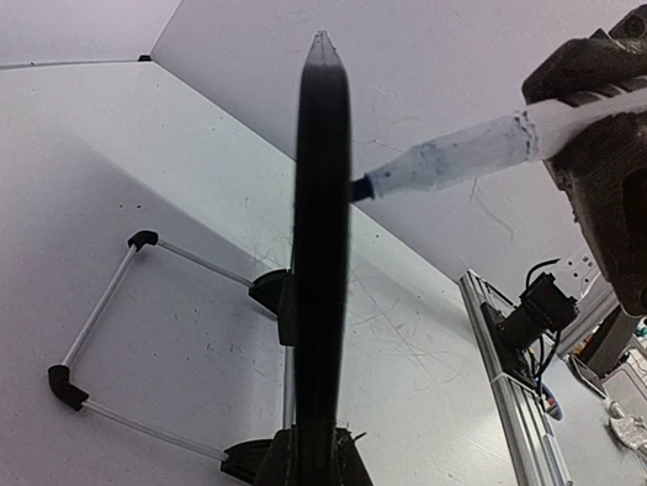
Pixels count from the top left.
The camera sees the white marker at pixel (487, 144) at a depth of 62 mm.
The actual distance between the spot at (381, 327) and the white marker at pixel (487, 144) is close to 401 mm.
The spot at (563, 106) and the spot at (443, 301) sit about 609 mm from each other.
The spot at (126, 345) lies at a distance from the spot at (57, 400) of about 61 mm.
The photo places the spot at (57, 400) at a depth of 170 mm.
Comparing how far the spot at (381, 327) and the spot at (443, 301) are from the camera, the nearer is the spot at (381, 327).
